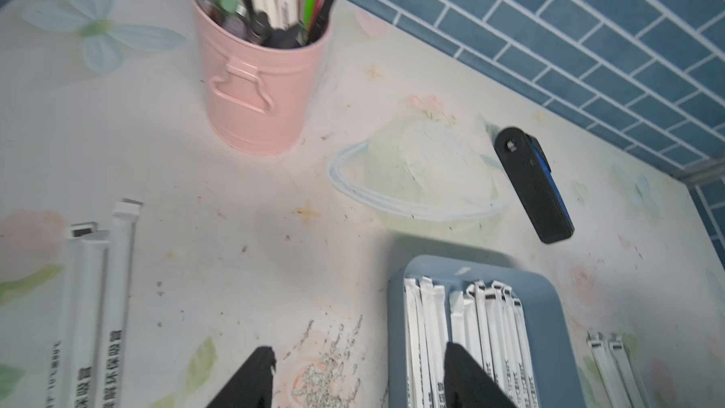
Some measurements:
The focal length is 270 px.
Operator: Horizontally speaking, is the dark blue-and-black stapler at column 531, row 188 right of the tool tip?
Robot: yes
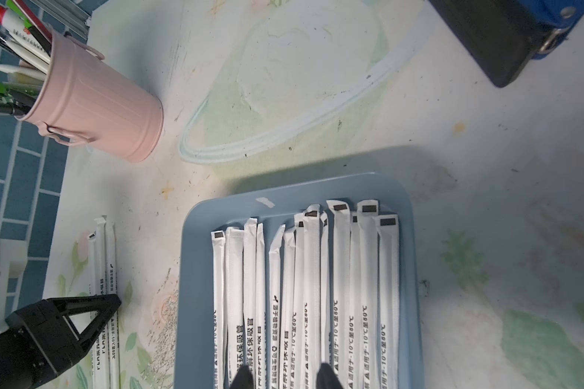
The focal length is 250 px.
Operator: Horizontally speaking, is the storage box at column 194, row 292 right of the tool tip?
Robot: no
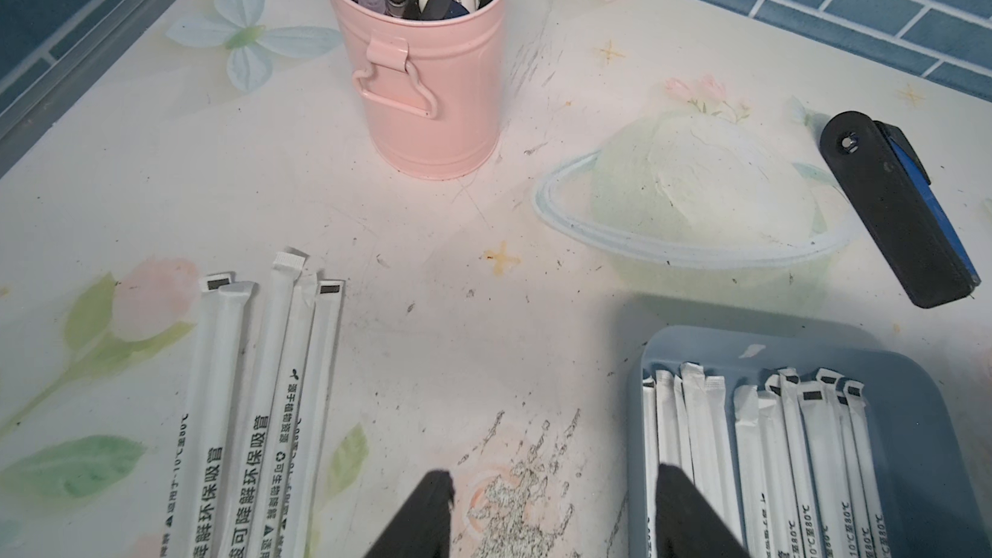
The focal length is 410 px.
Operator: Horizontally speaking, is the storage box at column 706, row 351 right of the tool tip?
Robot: yes
